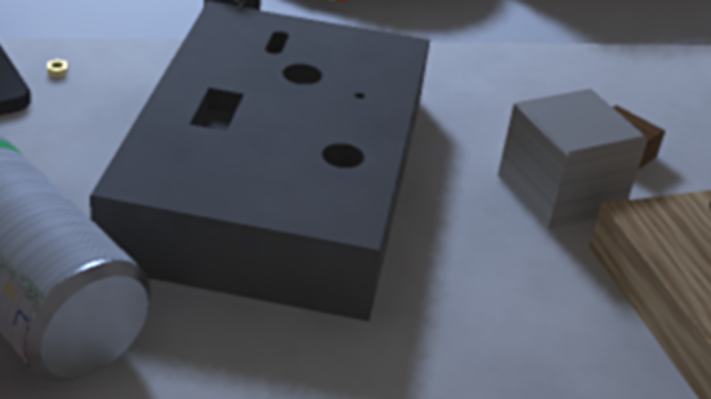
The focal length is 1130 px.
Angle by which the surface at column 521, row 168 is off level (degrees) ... 90
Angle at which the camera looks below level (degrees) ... 37
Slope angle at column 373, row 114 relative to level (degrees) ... 0
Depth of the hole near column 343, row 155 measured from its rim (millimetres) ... 12
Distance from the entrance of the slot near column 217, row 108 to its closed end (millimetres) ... 12
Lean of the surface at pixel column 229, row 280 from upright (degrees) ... 0
